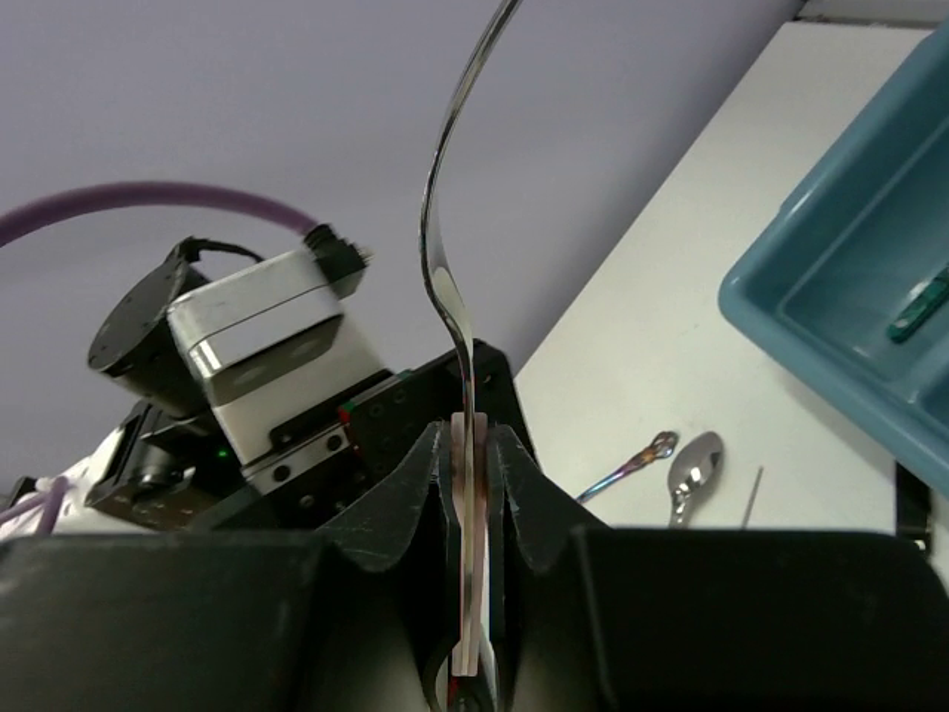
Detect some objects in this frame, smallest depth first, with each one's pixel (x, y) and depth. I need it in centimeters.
green pen: [936, 294], 38.3 cm
blue plastic bin: [819, 291], 42.5 cm

